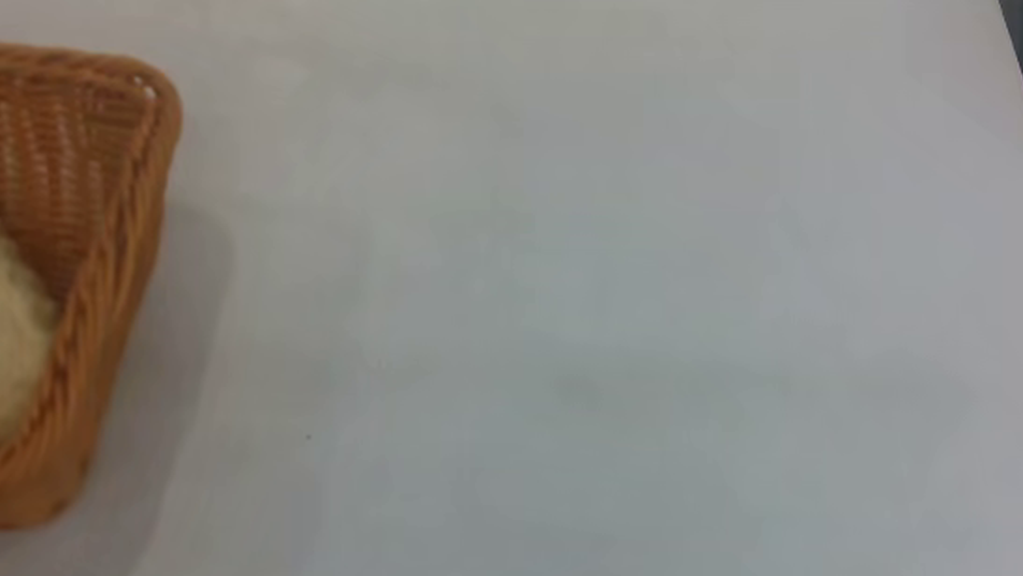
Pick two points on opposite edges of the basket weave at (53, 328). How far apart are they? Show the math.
Real size ≈ 18.8 cm
Opposite edges: (53, 51), (53, 517)
Apparent size = 517 - 51 = 466 px
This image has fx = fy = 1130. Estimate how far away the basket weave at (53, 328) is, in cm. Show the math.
Depth = focal length * real size / apparent size = 1130 * 18.8 / 466 = 45.6 cm
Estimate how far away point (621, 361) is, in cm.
50.1
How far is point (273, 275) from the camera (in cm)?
51.3
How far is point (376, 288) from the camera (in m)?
0.513
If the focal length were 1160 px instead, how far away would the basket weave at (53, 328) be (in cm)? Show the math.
Depth = focal length * real size / apparent size = 1160 * 18.8 / 466 = 46.8 cm
